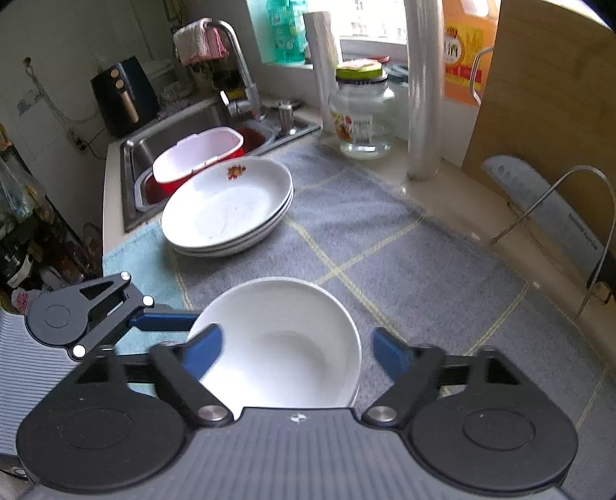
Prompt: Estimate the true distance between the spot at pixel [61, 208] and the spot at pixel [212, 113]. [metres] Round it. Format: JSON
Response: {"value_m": 1.38}

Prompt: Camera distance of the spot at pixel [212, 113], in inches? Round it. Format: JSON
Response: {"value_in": 35}

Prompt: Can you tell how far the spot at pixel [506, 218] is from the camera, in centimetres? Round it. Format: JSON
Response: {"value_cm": 30}

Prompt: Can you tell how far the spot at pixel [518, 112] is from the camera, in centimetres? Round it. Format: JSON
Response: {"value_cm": 20}

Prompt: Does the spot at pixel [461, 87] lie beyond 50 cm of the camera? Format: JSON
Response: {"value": false}

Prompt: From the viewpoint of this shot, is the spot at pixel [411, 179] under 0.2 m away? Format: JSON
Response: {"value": false}

